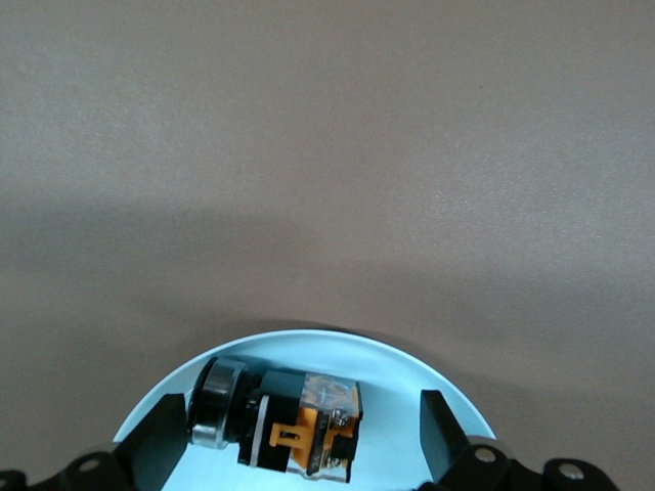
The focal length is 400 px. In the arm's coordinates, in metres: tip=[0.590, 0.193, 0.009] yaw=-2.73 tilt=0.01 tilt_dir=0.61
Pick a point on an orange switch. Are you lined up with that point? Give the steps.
Orange switch: at (300, 432)
Spot straight below the gripper: (305, 399)
Gap right in the picture ≈ -0.001 m
Gap up in the picture ≈ -0.006 m
Picture right, in the arm's axes = (cos(yaw), sin(yaw)) = (cos(-2.73), sin(-2.73)) = (-0.916, -0.400)
Picture up, in the arm's axes = (-sin(yaw), cos(yaw)) = (0.400, -0.916)
Move = gap right × picture right + gap up × picture up = -0.001 × (-0.916, -0.400) + (-0.006) × (0.400, -0.916) = (-0.001, 0.006) m
Target = tip + move = (0.590, 0.193) + (-0.001, 0.006) = (0.589, 0.199) m
Distance to move = √((-0.001)² + 0.006²) = 0.006 m
Lined up (within 0.02 m)? 0.006 < 0.02, so yes
